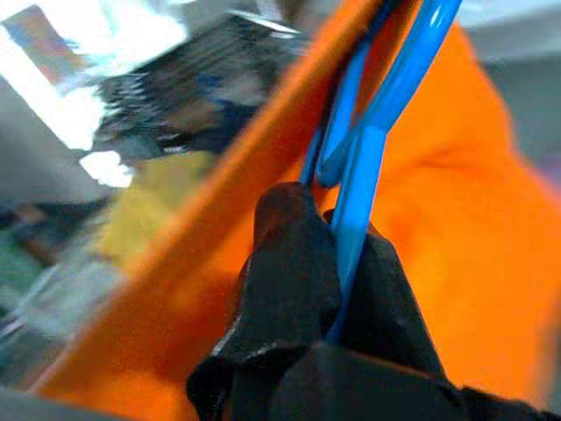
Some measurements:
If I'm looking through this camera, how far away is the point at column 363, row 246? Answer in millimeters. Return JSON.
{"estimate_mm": 68}
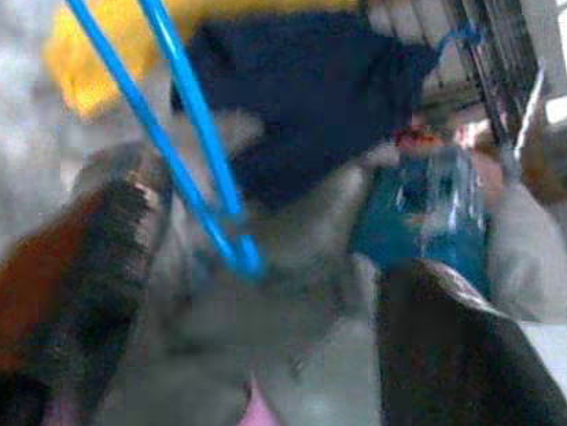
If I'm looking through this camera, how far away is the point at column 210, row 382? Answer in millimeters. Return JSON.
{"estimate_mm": 825}
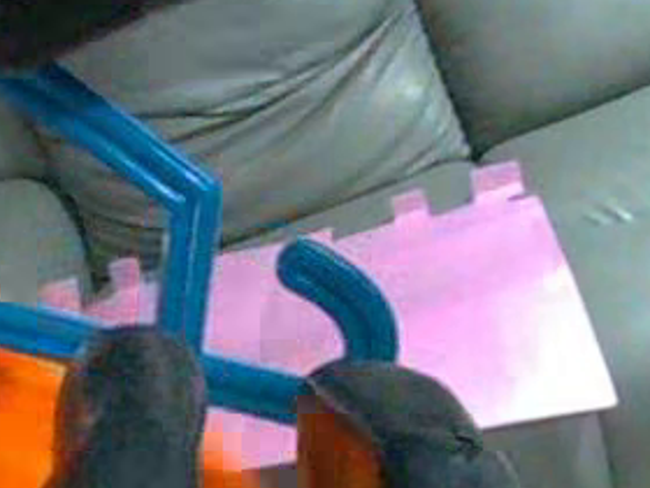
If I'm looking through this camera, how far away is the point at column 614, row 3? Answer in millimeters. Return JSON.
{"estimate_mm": 1035}
